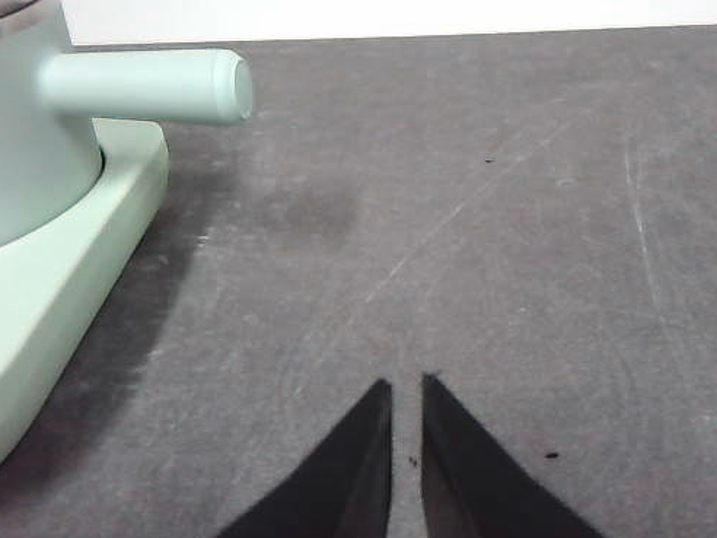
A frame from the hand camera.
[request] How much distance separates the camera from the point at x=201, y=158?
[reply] Around 470 mm.
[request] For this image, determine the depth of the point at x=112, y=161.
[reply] Around 343 mm.
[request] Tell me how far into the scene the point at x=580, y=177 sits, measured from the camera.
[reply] Around 418 mm.
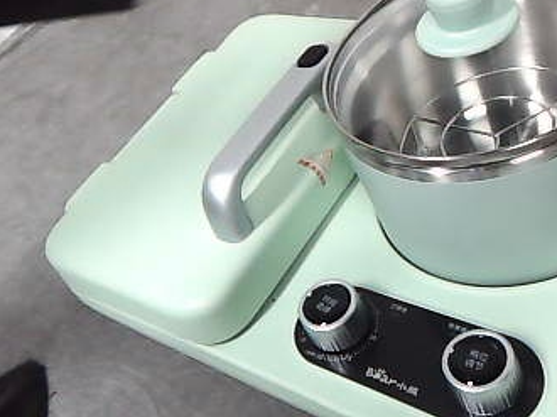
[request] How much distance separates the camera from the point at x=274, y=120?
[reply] Around 432 mm.
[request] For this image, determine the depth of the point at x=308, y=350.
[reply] Around 399 mm.
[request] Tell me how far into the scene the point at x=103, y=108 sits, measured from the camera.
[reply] Around 765 mm.
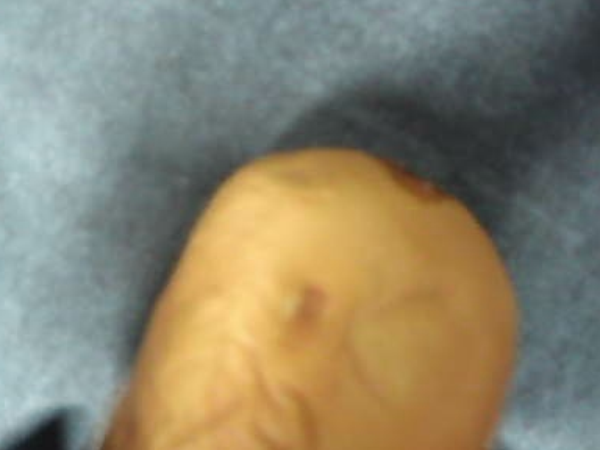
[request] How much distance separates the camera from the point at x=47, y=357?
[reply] Around 133 mm.
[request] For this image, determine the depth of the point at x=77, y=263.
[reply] Around 126 mm.
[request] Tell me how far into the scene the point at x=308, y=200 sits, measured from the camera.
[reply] Around 90 mm.
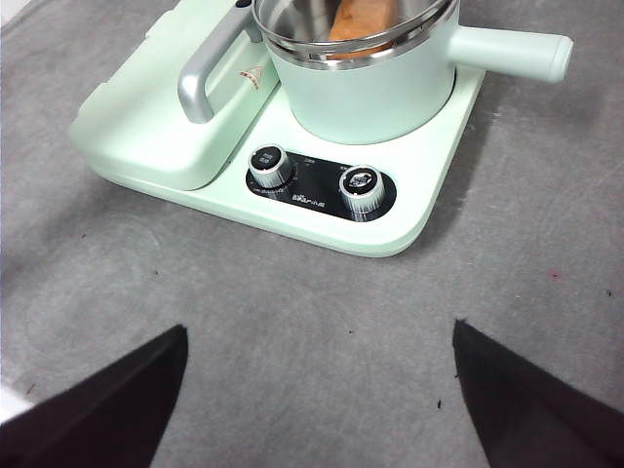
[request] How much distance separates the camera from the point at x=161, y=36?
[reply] Around 475 mm.
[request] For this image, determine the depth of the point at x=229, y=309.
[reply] Around 384 mm.
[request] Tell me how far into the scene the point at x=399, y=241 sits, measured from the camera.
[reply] Around 327 mm.
